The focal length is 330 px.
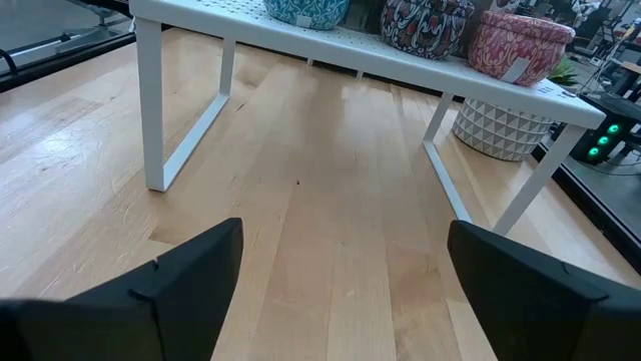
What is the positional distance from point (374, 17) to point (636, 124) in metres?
3.744

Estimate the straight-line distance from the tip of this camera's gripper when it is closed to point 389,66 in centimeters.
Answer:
13.9

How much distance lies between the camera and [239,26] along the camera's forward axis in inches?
7.72

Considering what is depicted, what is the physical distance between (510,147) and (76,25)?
10.683ft

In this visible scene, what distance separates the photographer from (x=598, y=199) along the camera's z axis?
429 millimetres

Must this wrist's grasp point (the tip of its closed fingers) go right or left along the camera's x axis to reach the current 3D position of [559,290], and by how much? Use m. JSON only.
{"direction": "right", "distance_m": 0.037}

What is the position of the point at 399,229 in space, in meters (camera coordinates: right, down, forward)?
(0.079, 0.048, 0.317)

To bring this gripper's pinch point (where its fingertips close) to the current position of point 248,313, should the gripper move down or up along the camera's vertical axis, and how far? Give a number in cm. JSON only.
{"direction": "down", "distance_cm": 6.9}

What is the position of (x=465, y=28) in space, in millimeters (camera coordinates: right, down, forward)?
(110, -114, 242)

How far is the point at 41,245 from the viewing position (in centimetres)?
21.8

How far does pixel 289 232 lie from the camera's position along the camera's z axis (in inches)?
11.09

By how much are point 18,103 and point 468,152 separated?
569 millimetres

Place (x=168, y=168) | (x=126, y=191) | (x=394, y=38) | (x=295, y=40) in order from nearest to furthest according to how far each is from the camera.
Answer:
1. (x=295, y=40)
2. (x=394, y=38)
3. (x=126, y=191)
4. (x=168, y=168)

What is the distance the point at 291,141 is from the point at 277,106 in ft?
0.305

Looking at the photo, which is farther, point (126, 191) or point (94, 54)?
point (94, 54)

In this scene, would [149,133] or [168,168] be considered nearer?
[149,133]

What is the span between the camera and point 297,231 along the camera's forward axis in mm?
285

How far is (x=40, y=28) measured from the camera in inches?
98.95

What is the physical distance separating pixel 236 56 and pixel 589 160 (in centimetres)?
407.6

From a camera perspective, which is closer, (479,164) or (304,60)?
(479,164)

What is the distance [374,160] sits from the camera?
1.348ft

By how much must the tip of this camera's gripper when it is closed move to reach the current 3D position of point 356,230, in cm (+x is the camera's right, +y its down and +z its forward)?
(2.4, 2.8, 19.4)

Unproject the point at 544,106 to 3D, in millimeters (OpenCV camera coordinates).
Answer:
(154, -50, 219)

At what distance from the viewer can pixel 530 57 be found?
0.698 feet

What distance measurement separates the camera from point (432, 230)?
327 mm

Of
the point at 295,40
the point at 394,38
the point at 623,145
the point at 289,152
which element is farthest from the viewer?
the point at 623,145

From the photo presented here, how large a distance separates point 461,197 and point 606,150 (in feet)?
13.334
